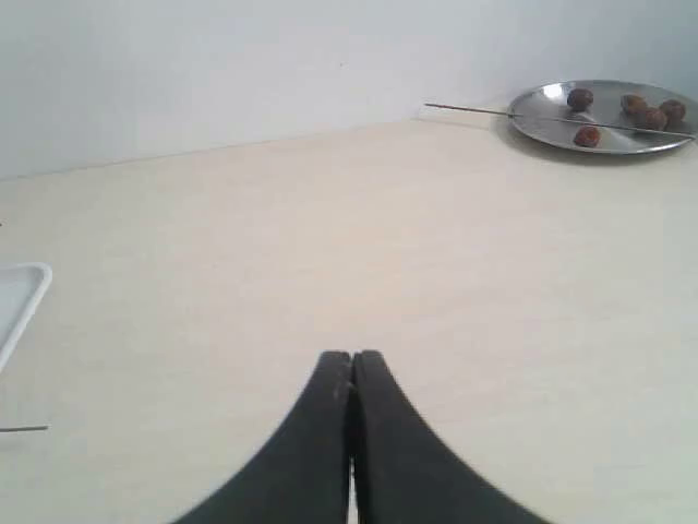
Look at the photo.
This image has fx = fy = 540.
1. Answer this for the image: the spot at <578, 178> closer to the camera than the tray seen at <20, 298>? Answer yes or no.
No.
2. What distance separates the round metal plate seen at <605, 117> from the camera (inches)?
24.8 in.
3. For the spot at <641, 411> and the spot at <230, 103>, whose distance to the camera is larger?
The spot at <230, 103>.
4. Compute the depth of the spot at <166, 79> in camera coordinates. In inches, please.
24.1 in.
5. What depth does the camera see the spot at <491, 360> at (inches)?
13.5 in.
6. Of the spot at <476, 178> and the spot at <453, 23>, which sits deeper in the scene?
The spot at <453, 23>.
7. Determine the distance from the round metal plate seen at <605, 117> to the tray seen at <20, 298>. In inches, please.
24.4 in.
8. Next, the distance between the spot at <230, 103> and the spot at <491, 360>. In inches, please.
17.5 in.
